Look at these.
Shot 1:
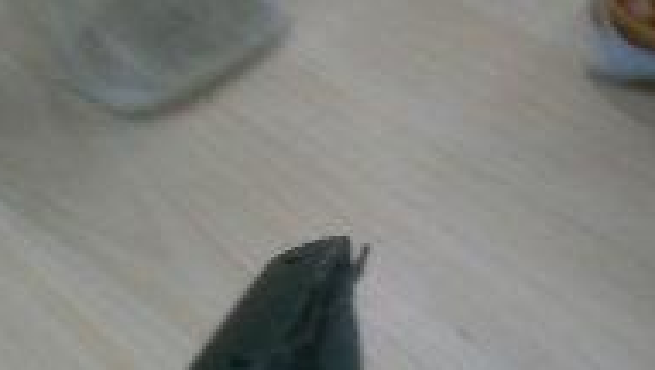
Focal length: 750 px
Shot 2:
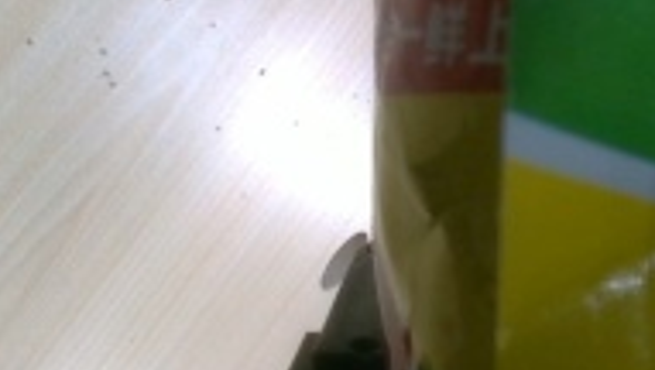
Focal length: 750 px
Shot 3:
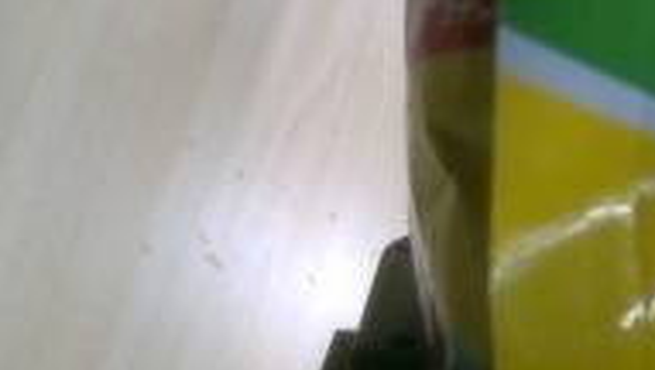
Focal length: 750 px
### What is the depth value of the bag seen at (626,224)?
Roughly 54 mm.

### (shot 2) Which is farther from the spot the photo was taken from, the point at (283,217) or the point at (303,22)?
The point at (283,217).

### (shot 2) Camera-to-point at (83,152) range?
Roughly 263 mm.

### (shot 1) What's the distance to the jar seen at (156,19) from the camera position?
Roughly 236 mm.

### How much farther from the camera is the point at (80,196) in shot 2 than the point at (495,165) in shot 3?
216 mm.

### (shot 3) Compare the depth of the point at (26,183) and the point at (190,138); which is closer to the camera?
The point at (26,183).

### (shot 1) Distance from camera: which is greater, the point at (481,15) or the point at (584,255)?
The point at (481,15).

